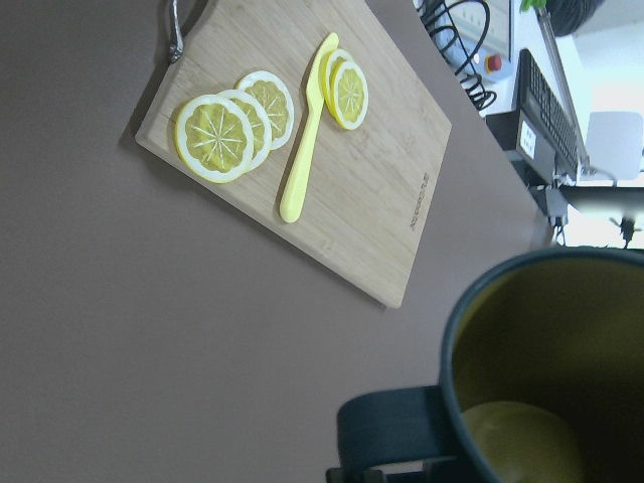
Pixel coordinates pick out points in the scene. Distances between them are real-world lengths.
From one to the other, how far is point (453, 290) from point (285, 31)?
411 mm

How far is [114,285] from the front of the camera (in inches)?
11.61

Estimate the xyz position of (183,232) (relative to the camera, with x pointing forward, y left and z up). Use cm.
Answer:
(32.9, 9.8, 0.8)

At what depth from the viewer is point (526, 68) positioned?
1031mm

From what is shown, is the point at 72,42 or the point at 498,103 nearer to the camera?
the point at 72,42

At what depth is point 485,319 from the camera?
0.156 m

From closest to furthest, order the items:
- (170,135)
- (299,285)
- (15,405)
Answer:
1. (15,405)
2. (170,135)
3. (299,285)

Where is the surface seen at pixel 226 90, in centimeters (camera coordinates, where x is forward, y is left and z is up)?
(32.3, 6.6, 10.7)

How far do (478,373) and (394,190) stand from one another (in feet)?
1.097

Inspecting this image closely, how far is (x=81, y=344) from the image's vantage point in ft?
0.924

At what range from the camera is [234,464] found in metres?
0.374

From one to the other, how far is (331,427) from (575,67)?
133.8 cm

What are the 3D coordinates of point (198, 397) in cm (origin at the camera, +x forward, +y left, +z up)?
(34.5, 9.1, -11.3)

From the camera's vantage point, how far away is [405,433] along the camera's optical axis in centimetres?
11.8

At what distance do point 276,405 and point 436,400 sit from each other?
1.002 feet

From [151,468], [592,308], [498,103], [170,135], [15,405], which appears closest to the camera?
[592,308]

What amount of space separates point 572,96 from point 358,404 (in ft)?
4.749

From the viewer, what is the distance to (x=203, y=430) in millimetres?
351

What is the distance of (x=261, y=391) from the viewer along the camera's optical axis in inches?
15.34

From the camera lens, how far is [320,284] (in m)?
0.438

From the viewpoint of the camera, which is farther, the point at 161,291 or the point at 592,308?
the point at 161,291

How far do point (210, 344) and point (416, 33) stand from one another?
41.3 cm

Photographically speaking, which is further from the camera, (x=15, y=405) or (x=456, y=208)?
(x=456, y=208)
